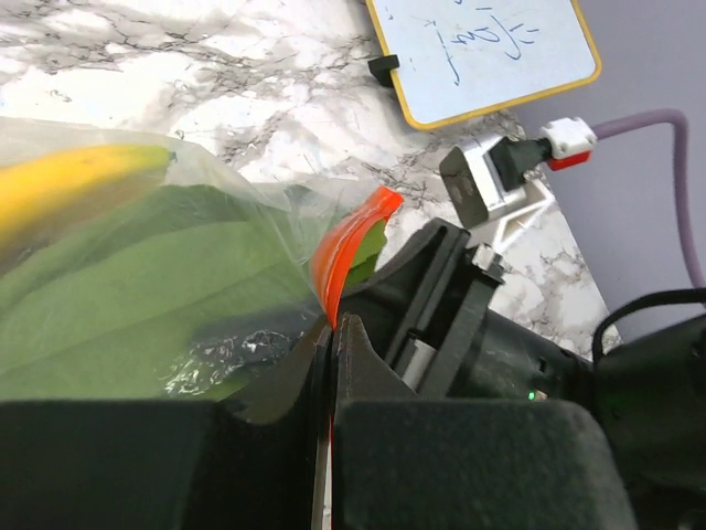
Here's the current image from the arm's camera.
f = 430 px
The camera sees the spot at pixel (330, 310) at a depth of 134mm.
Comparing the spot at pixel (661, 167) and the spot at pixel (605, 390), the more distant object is the spot at pixel (661, 167).
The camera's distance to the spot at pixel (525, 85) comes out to 441mm.
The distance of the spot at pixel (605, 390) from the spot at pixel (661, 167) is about 474mm.
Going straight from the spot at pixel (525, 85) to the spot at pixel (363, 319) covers 368mm.
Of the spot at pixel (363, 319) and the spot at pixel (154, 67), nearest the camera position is the spot at pixel (363, 319).
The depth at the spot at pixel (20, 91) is 284mm.
